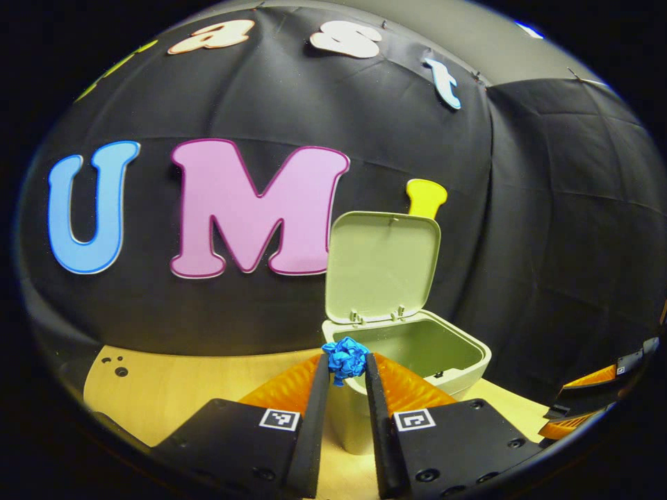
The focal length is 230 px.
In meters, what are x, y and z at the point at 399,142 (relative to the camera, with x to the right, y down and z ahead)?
(0.166, -0.318, 0.498)

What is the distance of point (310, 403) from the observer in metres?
0.073

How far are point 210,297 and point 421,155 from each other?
67.2 centimetres

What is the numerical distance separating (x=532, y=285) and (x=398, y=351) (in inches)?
27.03

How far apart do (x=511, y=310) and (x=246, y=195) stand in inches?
39.90

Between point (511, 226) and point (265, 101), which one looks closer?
point (265, 101)

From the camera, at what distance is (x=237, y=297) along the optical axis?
0.446 m

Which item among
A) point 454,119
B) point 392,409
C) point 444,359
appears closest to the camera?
point 392,409

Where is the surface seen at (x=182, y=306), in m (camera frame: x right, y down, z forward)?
(-0.338, 0.138, 0.398)

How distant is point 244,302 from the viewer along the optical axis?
1.503ft

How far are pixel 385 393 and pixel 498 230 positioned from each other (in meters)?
0.945

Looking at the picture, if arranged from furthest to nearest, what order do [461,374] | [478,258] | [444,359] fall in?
[478,258] → [444,359] → [461,374]

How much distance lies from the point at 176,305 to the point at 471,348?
563mm

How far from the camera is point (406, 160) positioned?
0.521 meters

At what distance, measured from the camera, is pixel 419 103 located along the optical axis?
1.660ft

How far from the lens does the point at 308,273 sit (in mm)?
485

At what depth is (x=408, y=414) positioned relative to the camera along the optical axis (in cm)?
5.5

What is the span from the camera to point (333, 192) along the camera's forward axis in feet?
1.505

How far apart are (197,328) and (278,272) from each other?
0.875ft

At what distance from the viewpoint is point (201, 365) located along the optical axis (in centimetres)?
46.6

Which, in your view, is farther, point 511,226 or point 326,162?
point 511,226

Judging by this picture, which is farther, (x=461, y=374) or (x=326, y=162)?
(x=326, y=162)

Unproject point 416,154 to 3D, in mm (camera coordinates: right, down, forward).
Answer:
(225, -301, 531)
